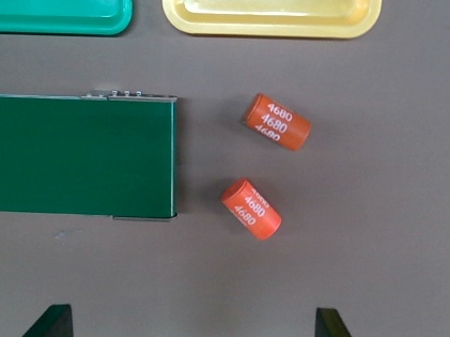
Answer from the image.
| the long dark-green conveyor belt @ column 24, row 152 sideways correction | Left: 235 millimeters |
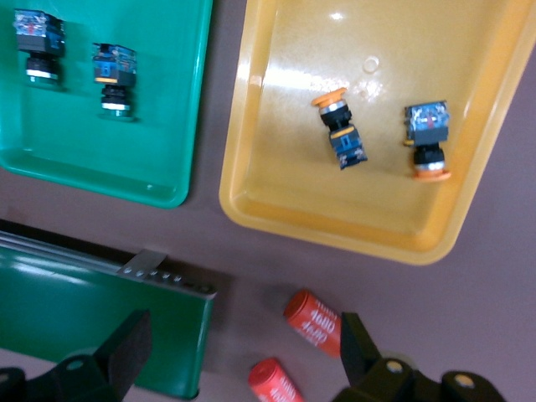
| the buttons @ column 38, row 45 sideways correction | Left: 238 millimeters |
